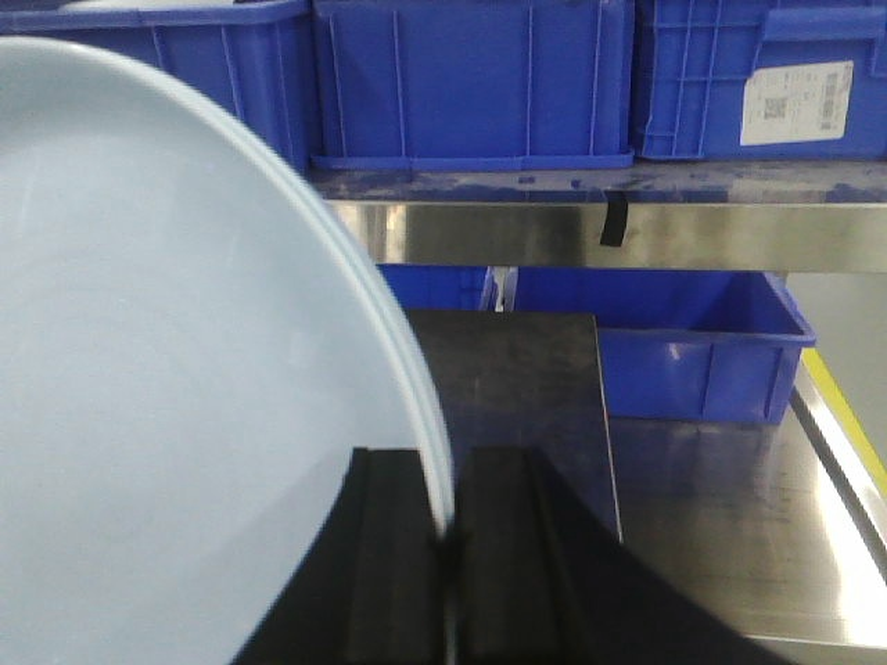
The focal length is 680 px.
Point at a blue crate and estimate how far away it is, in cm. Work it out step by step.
Pixel: (458, 83)
Edges: (320, 85), (628, 85)
Apparent size = 628 - 320 = 308 px
Actual size ≈ 32.0 cm
Distance from the camera = focal length · actual size / apparent size = 680 · 32.0 / 308 = 70.6 cm
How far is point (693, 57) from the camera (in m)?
0.675
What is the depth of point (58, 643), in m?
0.153
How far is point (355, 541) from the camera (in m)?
0.091
